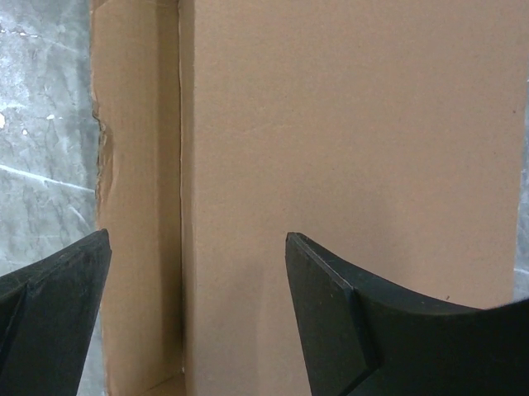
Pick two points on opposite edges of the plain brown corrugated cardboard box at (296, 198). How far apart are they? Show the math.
Physical span ≈ 22.6 cm
Opposite edges: (98, 198), (517, 198)
Span in pixels = 517 - 98 = 419 px
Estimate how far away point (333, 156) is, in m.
0.175
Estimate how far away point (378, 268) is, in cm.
18.4
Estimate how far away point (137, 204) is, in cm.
20.1
